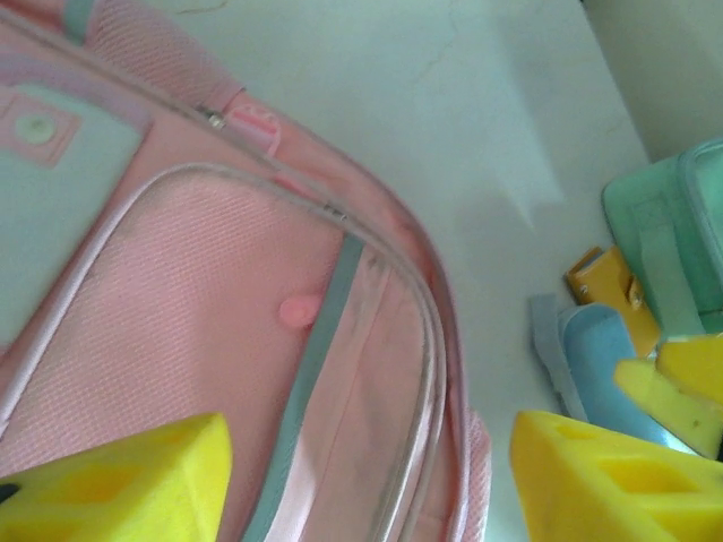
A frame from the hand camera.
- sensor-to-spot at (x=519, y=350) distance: 38.0cm.
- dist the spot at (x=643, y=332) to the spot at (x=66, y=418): 46.8cm.
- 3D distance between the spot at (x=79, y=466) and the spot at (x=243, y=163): 18.9cm.
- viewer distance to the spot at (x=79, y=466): 7.1cm.
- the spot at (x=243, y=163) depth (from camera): 23.7cm.
